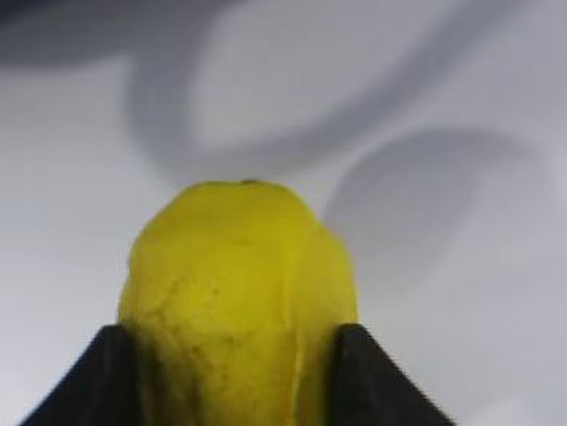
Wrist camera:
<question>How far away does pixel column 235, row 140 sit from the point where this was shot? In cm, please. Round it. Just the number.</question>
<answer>20</answer>
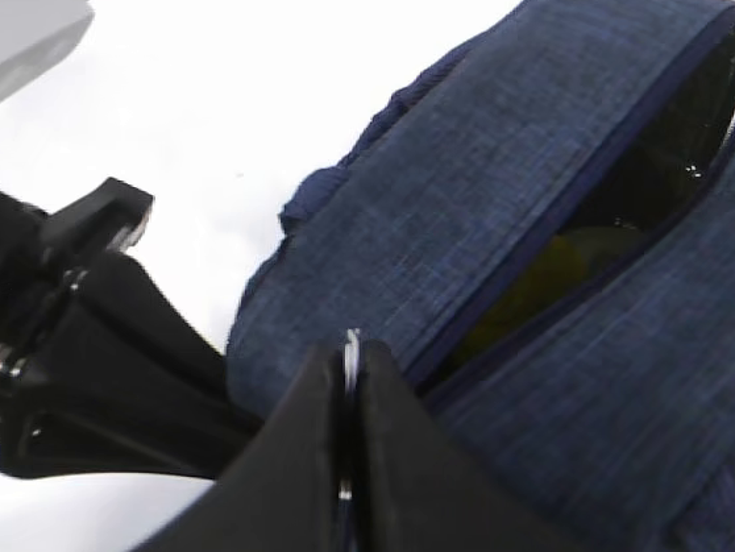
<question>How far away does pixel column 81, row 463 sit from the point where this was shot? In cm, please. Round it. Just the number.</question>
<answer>20</answer>
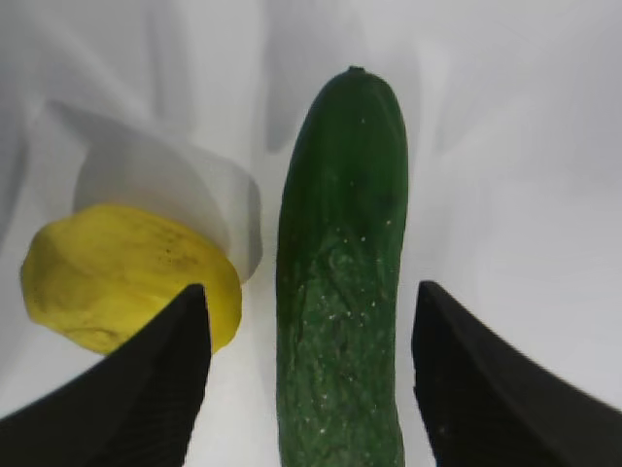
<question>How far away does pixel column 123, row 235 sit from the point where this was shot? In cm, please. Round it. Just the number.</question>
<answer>16</answer>
